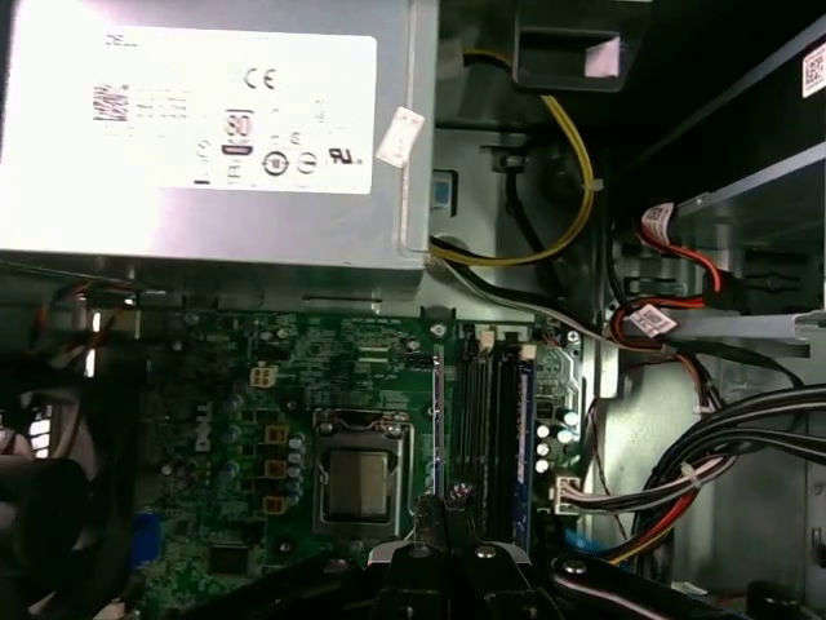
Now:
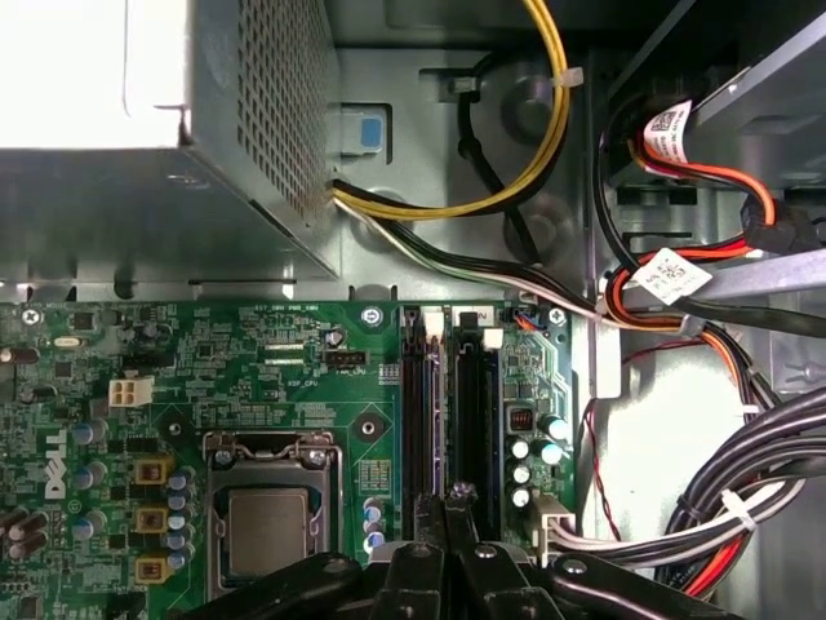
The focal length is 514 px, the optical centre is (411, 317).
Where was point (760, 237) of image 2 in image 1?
[711, 298]
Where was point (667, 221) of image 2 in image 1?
[658, 269]
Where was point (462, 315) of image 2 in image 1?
[507, 334]
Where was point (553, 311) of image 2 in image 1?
[570, 333]
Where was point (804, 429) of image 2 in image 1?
[739, 422]
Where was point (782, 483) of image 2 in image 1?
[721, 458]
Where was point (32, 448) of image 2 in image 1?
[187, 414]
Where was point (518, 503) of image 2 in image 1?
[539, 470]
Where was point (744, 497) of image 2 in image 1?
[695, 467]
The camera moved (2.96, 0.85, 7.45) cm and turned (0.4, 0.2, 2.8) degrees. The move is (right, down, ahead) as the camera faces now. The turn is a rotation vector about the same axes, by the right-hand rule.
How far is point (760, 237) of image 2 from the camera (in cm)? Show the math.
Match in image 1: (711, 298)
Lens distortion: small
Without the rotation = (711, 298) rotated by (-0.4, -0.2, -2.8) degrees = (707, 287)
Parallax in x = 707 - 760 = -53 px
Pixels from centre = 707 - 411 = 296 px
Depth = (focal length * move right - pixels from centre * move ahead) / parallax = (514 * 2.96 - 296 * 7.45) / (-53) = (1521.44 - 2205.2) / (-53) = -683.76 / (-53) = 12.9 cm
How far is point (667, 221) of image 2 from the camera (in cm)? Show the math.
Match in image 1: (658, 269)
Lens distortion: small
Without the rotation = (658, 269) rotated by (-0.4, -0.2, -2.8) degrees = (653, 261)
Parallax in y = 261 - 221 = 40 px
Pixels from centre = 261 - 317 = -56 px
Depth = (focal length * move down - pixels from centre * move ahead) / parallax = (514 * 0.85 - (-56) * 7.45) / 40 = (436.9 - (-417.2)) / 40 = 854.1 / 40 = 21.4 cm
